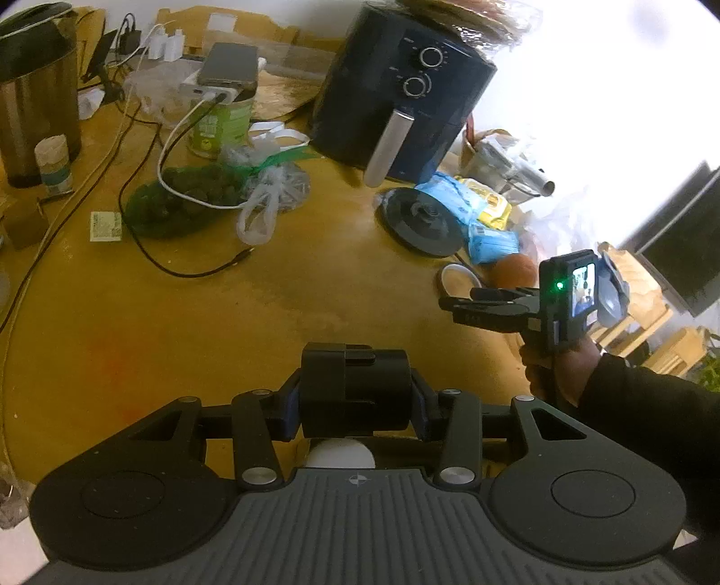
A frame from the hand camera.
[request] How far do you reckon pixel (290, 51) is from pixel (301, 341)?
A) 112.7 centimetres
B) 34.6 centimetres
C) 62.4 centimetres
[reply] C
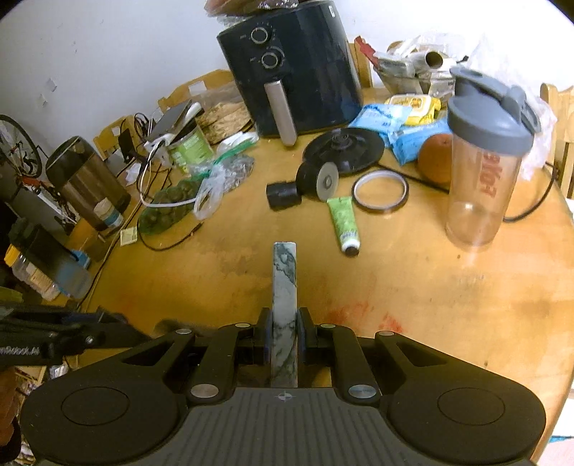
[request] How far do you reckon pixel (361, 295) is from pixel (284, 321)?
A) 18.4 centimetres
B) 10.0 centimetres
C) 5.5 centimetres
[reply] A
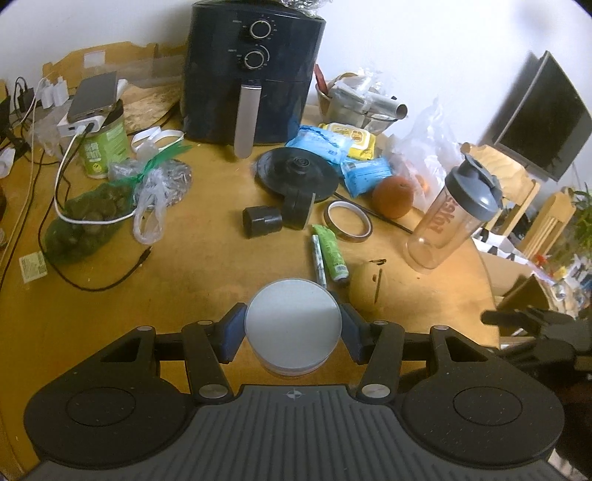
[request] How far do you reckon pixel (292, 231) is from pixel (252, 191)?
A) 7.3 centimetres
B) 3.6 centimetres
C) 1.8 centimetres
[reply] A
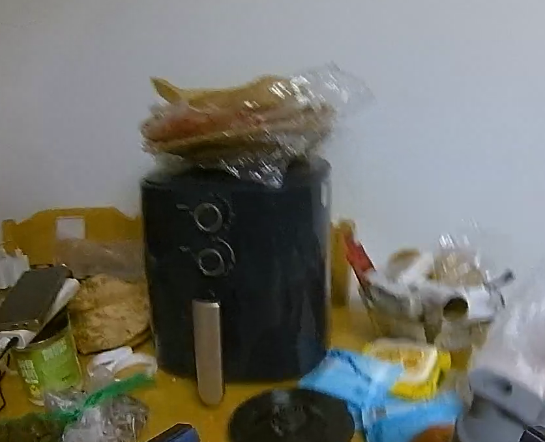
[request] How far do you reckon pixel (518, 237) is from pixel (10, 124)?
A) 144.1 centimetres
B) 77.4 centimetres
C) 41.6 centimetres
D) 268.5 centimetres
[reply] B
